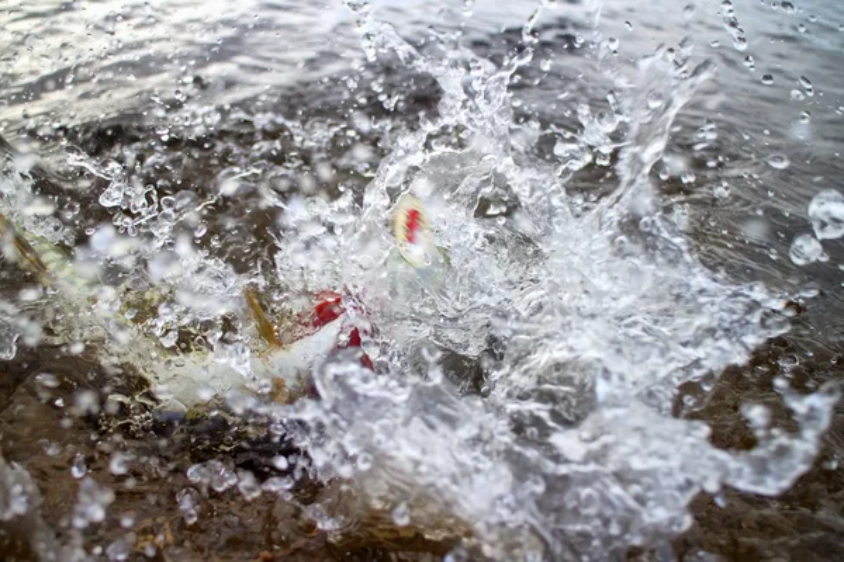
Input: I need to know if the red and white lure at 414,232 is closer than 400 mm to the camera. Return a boolean.
Output: false
Input: Which of these two is further from the camera: the point at 705,197, the point at 334,443?
Output: the point at 705,197
Input: Measure the point at 169,299 to the red and white lure at 414,232, straight line.
Output: ~255 mm
Input: Along the viewing direction, how far away is the point at 169,299?
Output: ~1074 mm
Input: Judging from the image, how far is the point at 642,454 from the point at 705,197?
Output: ~467 mm
Input: From this vantage point, how far off is the point at 642,454?
Output: ~863 mm
